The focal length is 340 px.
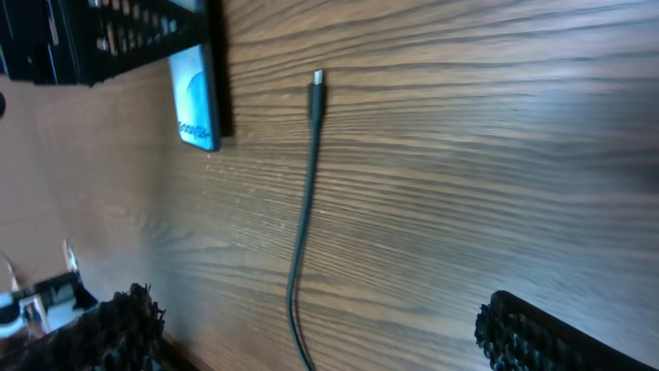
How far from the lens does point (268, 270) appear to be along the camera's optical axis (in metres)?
0.27

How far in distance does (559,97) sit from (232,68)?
20.0cm

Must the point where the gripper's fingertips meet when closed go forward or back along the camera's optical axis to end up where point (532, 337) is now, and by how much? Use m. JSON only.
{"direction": "back", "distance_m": 0.019}

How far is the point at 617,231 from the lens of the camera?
119 millimetres

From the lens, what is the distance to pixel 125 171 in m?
0.43

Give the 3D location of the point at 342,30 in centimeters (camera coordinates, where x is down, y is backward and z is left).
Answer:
(-8.0, -17.3, -0.8)

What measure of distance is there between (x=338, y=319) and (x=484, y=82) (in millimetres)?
173

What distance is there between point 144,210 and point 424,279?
372mm

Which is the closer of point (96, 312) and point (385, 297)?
point (96, 312)

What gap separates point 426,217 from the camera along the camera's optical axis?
0.17m

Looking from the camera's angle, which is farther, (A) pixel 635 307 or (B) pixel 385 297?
(B) pixel 385 297

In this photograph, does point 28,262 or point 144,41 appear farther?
point 28,262

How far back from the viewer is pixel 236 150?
0.26 meters

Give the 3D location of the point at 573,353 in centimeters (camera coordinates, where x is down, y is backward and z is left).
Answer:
(3.3, -6.4, -4.8)

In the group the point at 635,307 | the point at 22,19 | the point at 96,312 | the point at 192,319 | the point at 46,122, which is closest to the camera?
the point at 96,312

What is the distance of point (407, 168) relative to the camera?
16.8 cm

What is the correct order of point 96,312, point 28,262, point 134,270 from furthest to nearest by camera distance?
point 28,262, point 134,270, point 96,312

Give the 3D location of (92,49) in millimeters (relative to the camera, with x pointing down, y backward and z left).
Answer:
(-70, -174, 123)

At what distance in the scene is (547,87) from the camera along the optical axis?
4.82 inches

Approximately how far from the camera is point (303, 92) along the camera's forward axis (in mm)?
200

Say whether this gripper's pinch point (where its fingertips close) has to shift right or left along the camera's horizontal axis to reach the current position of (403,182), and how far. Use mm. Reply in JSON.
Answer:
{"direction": "right", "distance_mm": 39}

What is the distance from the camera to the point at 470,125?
143mm

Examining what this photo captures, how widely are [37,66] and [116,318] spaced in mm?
167

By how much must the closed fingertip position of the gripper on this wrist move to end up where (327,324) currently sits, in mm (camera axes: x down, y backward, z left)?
(65, -142, -1)

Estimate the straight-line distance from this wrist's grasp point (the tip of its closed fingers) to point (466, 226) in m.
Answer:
0.09

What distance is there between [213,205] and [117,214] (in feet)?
0.94

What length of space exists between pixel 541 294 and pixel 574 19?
107 millimetres
